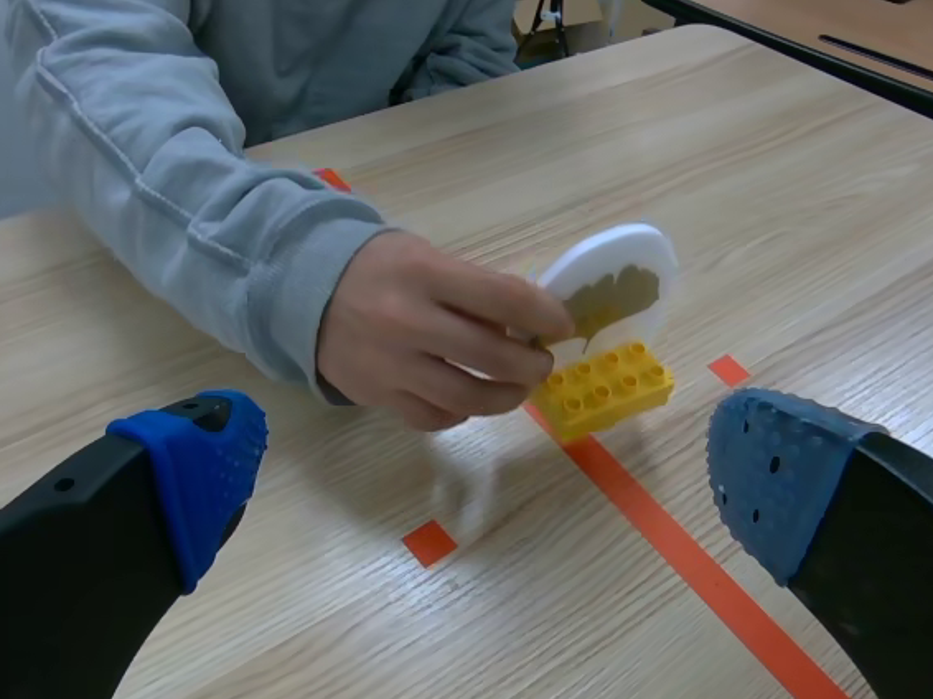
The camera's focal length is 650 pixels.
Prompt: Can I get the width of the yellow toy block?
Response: Around 3.7 centimetres, I'd say.

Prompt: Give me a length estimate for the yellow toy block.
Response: I'd put the yellow toy block at 6.5 centimetres.

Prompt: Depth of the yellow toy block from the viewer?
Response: 32.7 centimetres or so.

